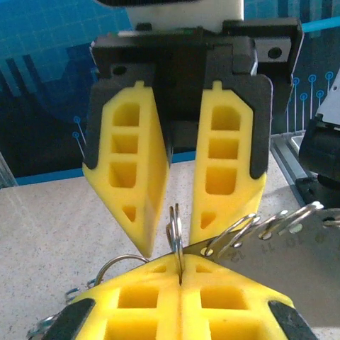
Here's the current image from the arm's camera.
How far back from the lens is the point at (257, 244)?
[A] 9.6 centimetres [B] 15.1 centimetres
A
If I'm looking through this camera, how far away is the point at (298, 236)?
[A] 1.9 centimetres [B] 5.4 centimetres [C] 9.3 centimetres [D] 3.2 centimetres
C
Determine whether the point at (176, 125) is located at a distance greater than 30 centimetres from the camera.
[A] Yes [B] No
B
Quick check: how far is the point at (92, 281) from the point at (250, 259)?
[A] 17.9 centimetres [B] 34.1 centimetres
B
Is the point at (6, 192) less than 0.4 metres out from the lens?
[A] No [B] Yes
A
